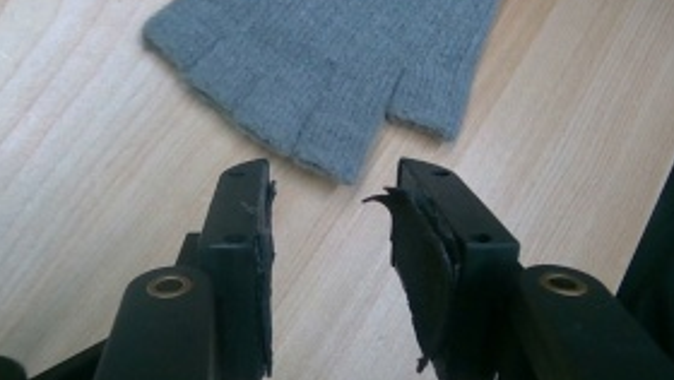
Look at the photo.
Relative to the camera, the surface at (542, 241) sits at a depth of 21.2 centimeters.
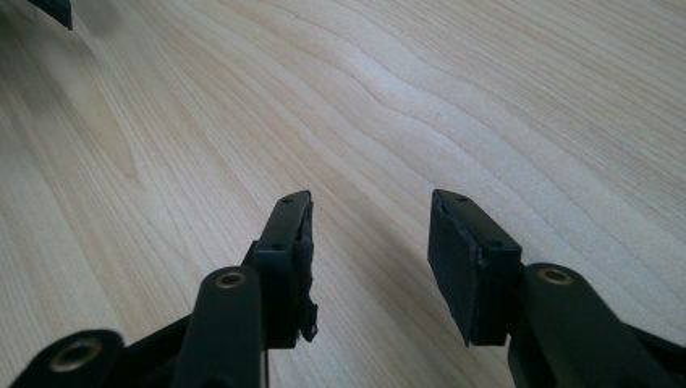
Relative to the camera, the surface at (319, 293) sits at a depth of 13.5 centimeters.
